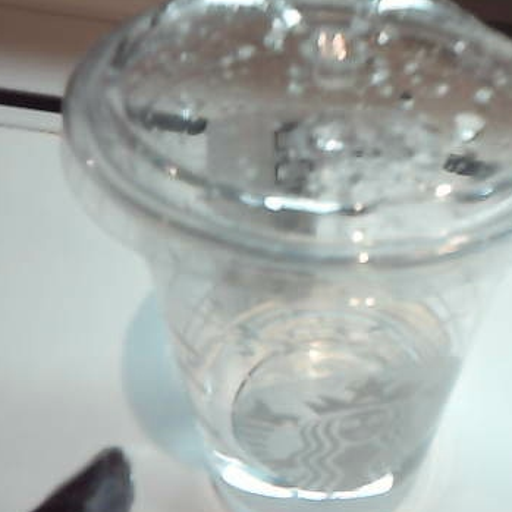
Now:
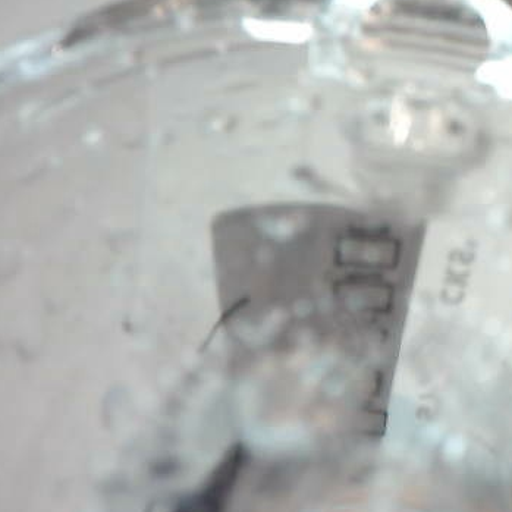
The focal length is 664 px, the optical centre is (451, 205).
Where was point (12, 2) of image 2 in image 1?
out of view
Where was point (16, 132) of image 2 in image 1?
out of view
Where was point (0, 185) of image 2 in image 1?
out of view
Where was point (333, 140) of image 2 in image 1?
out of view
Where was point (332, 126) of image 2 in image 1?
out of view
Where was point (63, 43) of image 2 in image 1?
out of view
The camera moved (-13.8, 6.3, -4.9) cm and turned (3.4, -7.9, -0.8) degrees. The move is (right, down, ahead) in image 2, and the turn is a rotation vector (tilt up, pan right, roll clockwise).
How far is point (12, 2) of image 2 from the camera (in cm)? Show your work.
Same point in image 1: out of view, so can't triangulate
Estimated depth ≈ 38.0 cm
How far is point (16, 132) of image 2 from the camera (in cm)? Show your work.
Same point in image 1: out of view, so can't triangulate
Estimated depth ≈ 28.1 cm
